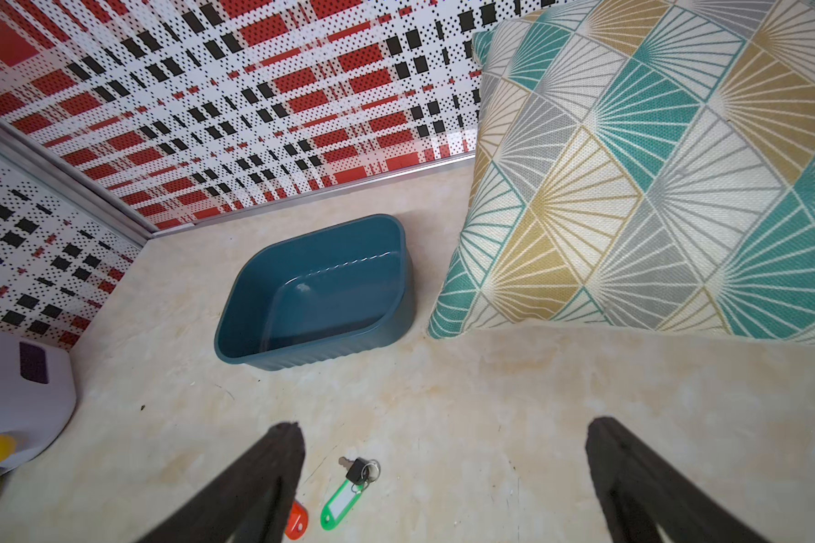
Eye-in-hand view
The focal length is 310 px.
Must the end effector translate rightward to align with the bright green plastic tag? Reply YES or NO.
NO
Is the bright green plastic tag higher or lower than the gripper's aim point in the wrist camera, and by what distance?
23.1 cm down
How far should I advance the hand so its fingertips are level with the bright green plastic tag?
approximately 10.6 cm
